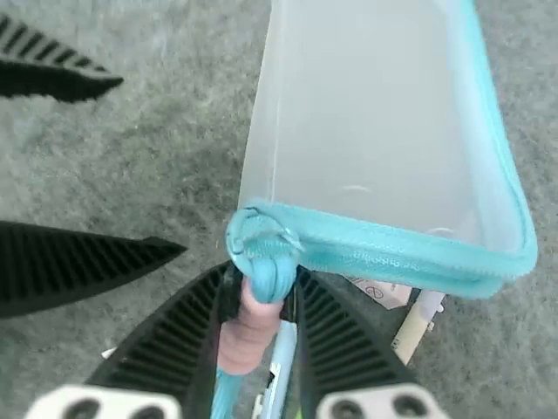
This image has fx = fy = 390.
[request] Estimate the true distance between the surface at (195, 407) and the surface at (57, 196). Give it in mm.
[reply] 172 mm.
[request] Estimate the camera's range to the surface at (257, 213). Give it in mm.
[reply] 141 mm.
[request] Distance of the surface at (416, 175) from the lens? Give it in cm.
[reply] 22.2 cm.
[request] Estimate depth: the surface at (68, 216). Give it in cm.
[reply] 20.9 cm.
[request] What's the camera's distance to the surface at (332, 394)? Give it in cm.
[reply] 7.9 cm.
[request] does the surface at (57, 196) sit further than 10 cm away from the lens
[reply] Yes.
